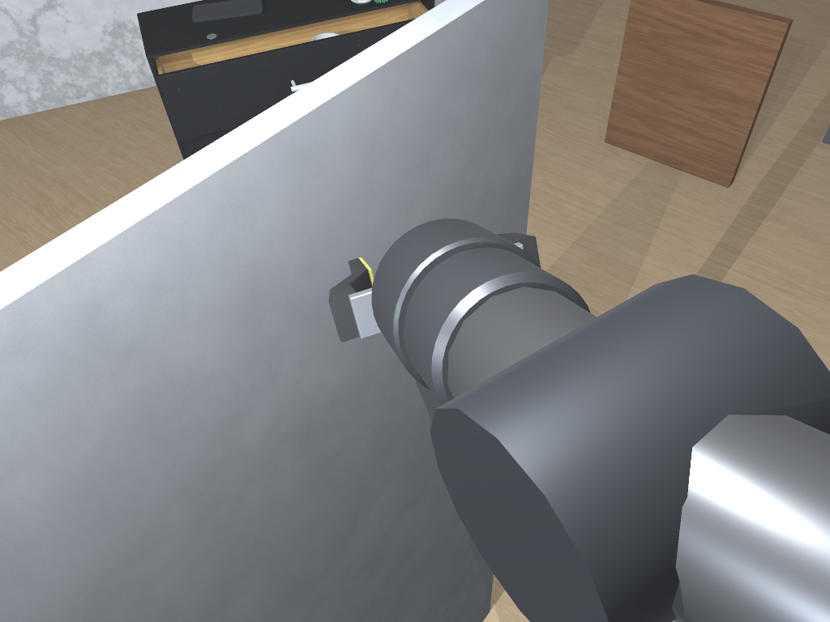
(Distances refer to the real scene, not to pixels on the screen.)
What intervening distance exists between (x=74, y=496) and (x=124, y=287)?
115 mm

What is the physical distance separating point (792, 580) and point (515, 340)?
0.322 ft

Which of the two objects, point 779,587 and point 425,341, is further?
point 425,341

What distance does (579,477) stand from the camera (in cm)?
14.4

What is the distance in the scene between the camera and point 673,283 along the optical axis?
19.2 cm

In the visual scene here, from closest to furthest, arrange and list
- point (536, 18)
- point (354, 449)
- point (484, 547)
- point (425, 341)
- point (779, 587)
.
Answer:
point (779, 587) < point (484, 547) < point (425, 341) < point (536, 18) < point (354, 449)

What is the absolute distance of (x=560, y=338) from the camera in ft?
0.630

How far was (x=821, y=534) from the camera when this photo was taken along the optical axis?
13.1cm

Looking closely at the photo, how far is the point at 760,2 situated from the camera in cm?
321.4

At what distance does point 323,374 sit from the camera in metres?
0.472

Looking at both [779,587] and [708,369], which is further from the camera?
[708,369]

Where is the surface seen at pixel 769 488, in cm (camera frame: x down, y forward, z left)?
(3.6, 13.9, -7.3)

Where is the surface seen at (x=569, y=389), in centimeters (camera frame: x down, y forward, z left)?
(1.8, 15.9, -3.6)

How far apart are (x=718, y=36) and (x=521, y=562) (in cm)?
223.7

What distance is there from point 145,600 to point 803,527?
0.407 m

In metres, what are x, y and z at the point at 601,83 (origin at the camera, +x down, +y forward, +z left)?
(-0.935, 2.801, -0.768)

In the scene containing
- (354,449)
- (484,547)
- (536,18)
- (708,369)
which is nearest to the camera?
(708,369)

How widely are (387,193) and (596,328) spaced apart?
274 millimetres

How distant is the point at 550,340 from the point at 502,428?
0.172 ft

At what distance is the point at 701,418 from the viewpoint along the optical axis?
0.154 meters

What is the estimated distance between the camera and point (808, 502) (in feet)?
0.444

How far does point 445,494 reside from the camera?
2.683 ft
